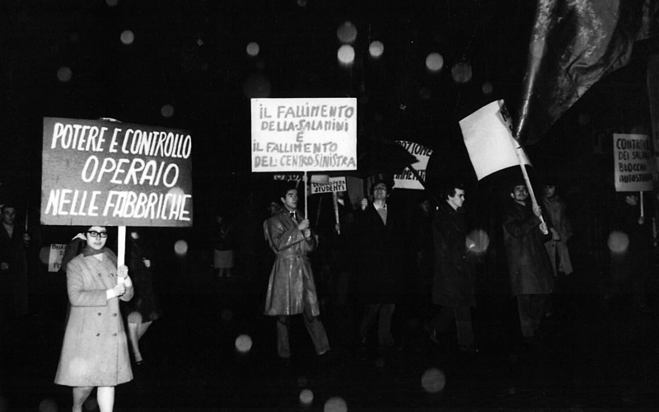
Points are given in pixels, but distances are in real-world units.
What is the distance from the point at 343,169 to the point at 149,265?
7.80ft

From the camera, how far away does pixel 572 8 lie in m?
3.35

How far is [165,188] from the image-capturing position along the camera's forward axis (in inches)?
230

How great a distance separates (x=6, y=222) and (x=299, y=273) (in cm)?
457

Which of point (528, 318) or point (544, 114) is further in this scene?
point (528, 318)

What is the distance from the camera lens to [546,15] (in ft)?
11.0

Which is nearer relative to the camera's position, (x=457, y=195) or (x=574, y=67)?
(x=574, y=67)

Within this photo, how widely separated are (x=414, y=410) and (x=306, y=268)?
9.45 feet

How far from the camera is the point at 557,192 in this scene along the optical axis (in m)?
15.4

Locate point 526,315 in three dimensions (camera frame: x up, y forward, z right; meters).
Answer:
(-1.33, 9.69, 2.41)

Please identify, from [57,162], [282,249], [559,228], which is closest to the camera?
[57,162]

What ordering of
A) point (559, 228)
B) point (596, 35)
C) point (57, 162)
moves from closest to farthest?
point (596, 35) → point (57, 162) → point (559, 228)

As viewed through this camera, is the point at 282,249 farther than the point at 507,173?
No

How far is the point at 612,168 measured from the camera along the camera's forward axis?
1802 centimetres

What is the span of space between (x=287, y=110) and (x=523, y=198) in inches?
126

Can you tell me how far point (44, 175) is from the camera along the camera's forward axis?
5.38 meters

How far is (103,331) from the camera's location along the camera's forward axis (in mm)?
5418

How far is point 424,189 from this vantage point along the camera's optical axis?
42.9ft

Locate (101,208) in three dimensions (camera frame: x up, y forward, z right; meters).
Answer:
(-0.02, 5.54, -1.59)

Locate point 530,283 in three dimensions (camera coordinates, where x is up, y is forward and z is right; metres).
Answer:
(-0.93, 9.48, 2.40)

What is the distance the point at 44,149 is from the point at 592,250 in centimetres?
1480

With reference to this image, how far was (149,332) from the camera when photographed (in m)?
11.1

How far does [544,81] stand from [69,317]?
3.64 metres
